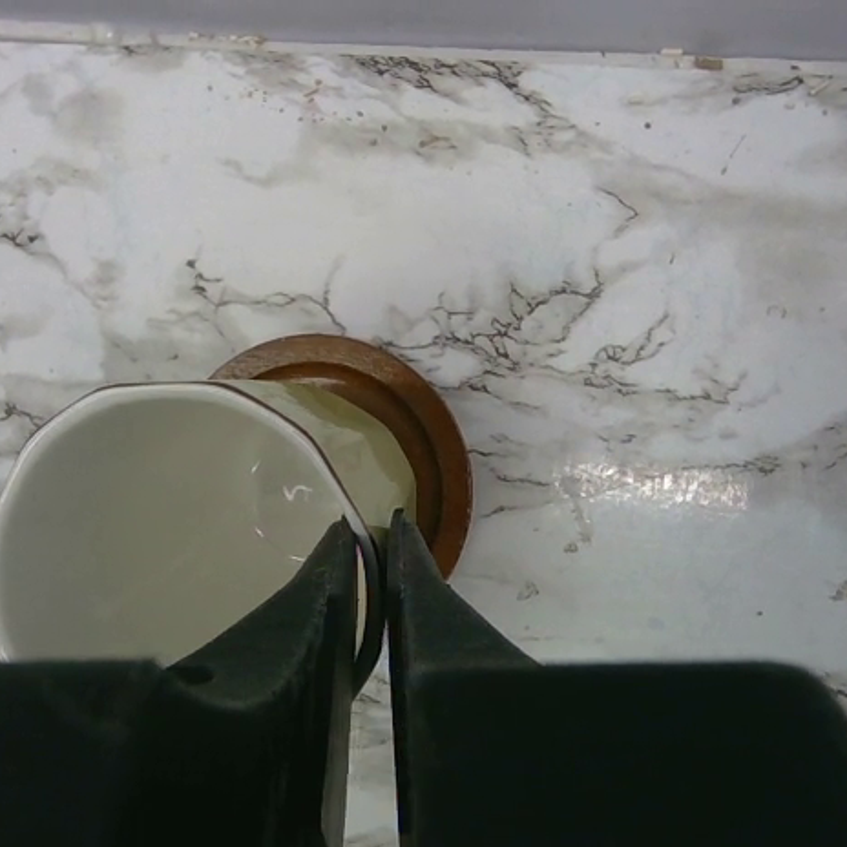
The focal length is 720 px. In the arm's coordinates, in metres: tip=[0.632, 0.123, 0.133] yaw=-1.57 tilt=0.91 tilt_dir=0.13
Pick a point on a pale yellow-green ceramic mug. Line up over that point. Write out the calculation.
Pale yellow-green ceramic mug: at (163, 506)
Where the gripper would land: (375, 536)
Offset right in the image ≈ -0.061 m
Offset up in the image ≈ 0.004 m
Image right, in the arm's axes = (cos(yaw), sin(yaw)) = (cos(-1.57), sin(-1.57)) = (0.001, -1.000)
Image up, in the arm's axes = (-sin(yaw), cos(yaw)) = (1.000, 0.001)
Move = offset right × image right + offset up × image up = -0.061 × (0.001, -1.000) + 0.004 × (1.000, 0.001) = (0.004, 0.061) m
Goal = tip + move = (0.632, 0.123) + (0.004, 0.061) = (0.636, 0.184) m
Length of the move = √(0.004² + 0.061²) = 0.061 m
Lined up before moving (within 0.02 m)? 0.061 ≥ 0.02, so no
